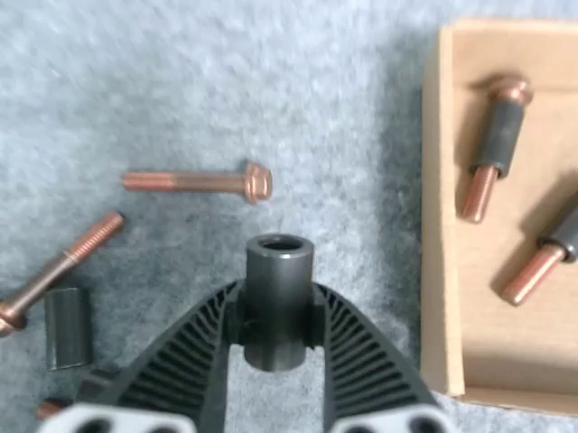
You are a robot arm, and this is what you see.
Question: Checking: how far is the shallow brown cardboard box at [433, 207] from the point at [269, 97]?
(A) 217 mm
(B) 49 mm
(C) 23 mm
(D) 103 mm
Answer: (D) 103 mm

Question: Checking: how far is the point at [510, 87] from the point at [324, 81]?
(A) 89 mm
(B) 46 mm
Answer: (A) 89 mm

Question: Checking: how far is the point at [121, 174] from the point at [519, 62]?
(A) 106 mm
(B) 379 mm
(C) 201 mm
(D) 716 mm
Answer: (C) 201 mm

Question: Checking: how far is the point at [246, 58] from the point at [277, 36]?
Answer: 21 mm

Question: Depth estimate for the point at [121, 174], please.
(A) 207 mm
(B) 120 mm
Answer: (A) 207 mm

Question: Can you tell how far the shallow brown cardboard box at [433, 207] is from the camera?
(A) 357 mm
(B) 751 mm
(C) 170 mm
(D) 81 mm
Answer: (C) 170 mm

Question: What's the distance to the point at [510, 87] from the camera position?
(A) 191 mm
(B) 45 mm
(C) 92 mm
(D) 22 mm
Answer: (A) 191 mm

